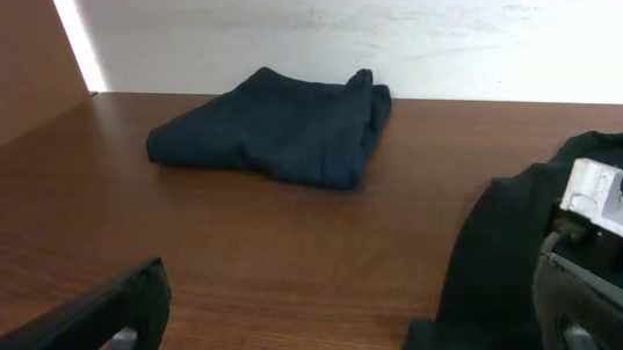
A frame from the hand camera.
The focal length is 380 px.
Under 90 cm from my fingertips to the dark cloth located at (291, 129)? Yes.
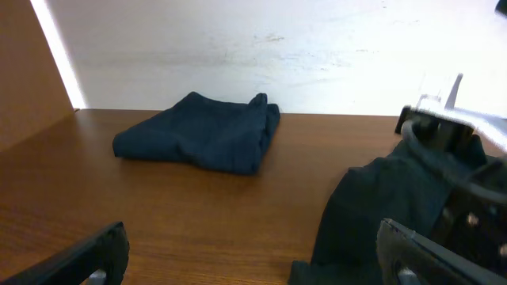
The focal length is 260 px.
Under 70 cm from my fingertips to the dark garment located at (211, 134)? Yes.
